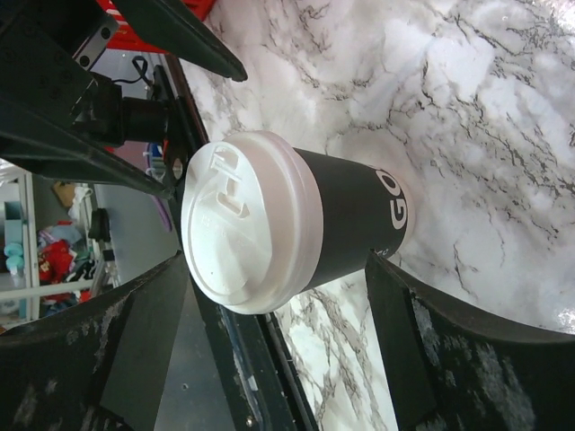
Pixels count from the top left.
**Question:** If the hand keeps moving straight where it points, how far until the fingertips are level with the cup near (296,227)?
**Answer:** 1.0 centimetres

